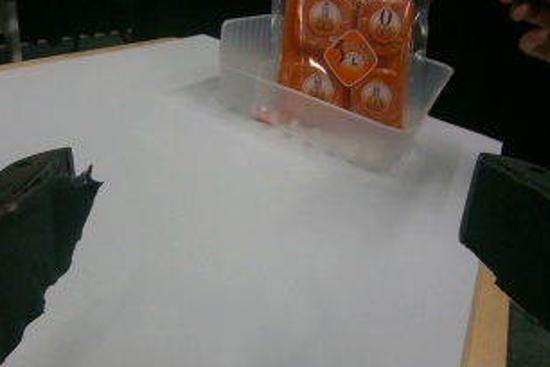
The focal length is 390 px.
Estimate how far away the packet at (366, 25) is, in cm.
40.5
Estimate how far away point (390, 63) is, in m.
0.393
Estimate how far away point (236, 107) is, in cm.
44.9
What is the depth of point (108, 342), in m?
0.195
